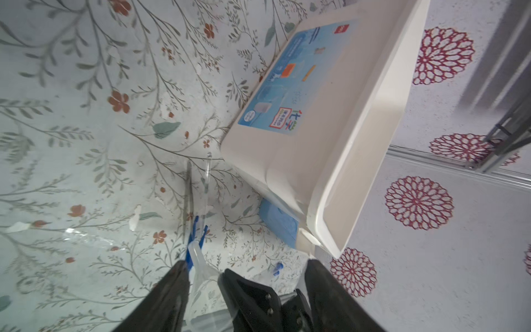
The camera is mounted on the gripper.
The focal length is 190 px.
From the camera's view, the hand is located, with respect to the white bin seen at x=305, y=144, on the left.
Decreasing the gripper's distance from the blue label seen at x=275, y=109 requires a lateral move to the right.
